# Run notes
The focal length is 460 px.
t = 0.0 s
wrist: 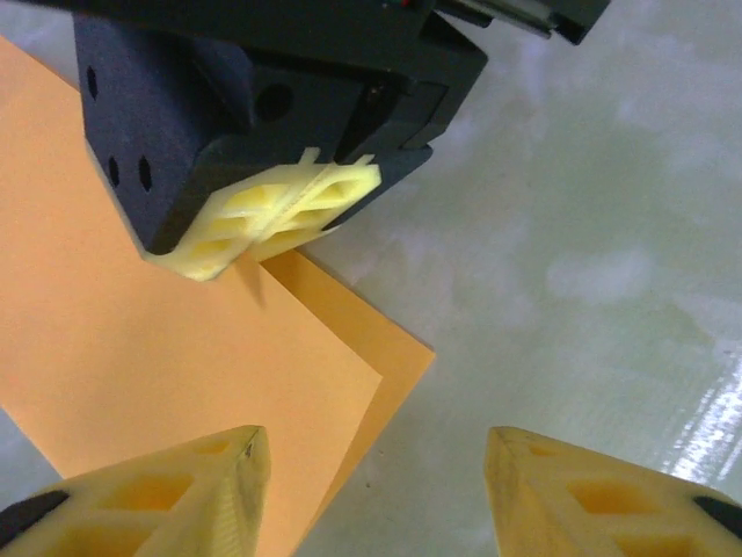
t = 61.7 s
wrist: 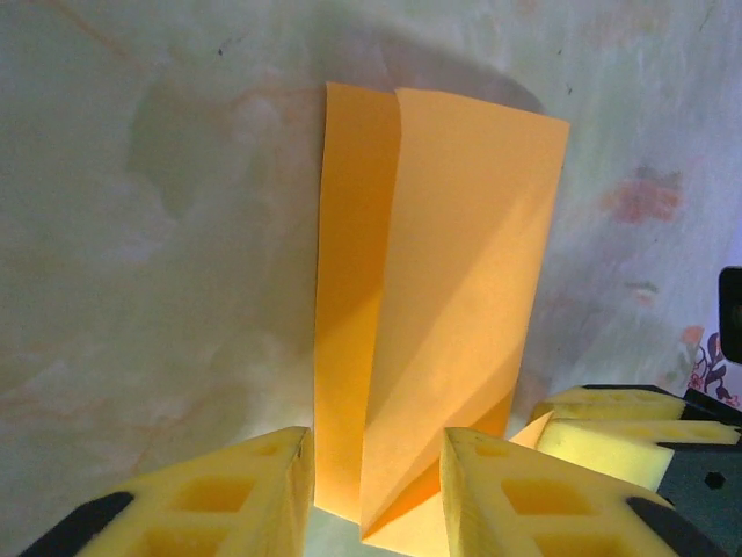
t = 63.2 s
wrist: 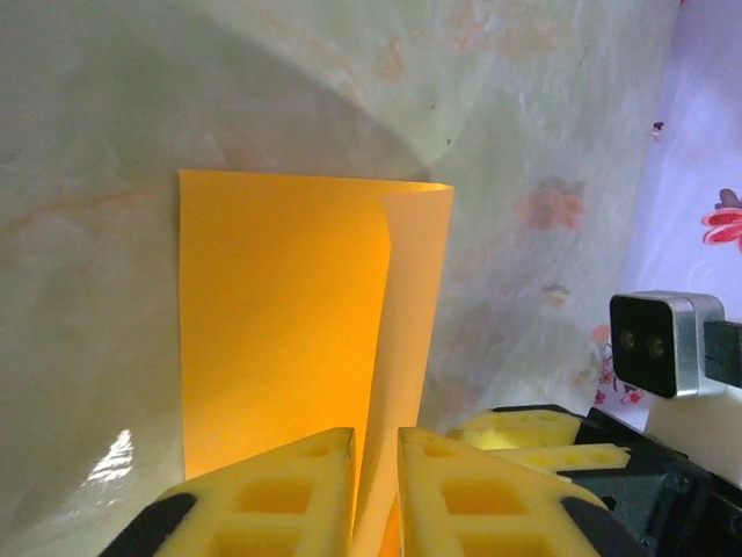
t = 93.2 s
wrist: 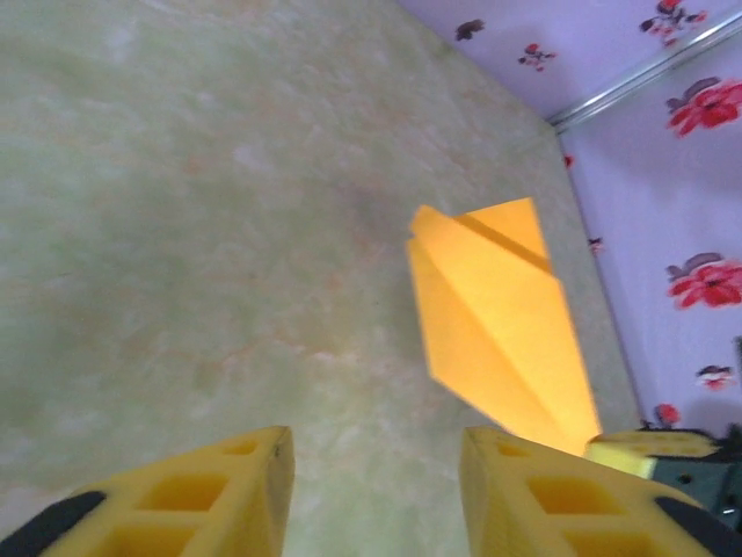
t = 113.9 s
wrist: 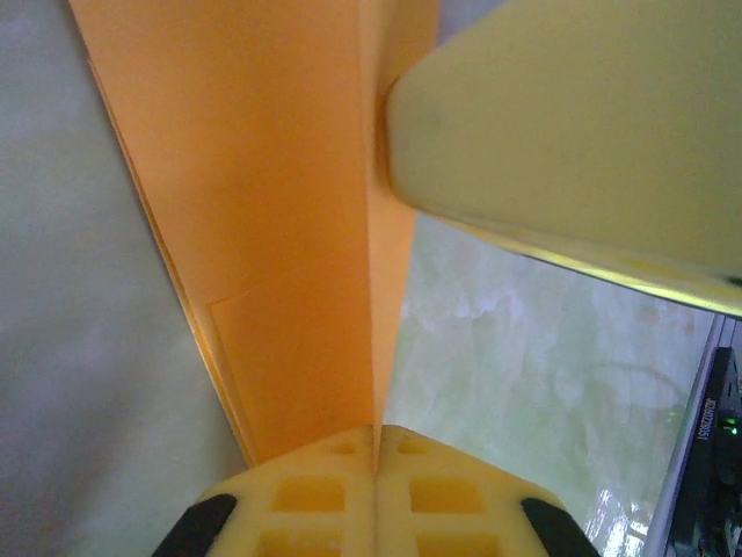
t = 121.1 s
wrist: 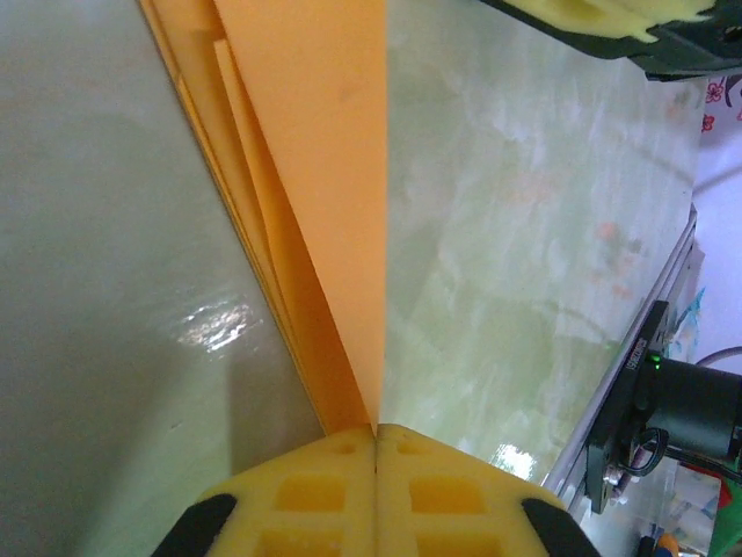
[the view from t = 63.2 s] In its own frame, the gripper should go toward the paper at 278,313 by 2.5 cm to the left and 0.8 cm up.
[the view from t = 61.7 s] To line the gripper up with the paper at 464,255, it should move 2.3 cm to the right and 1.8 cm up.
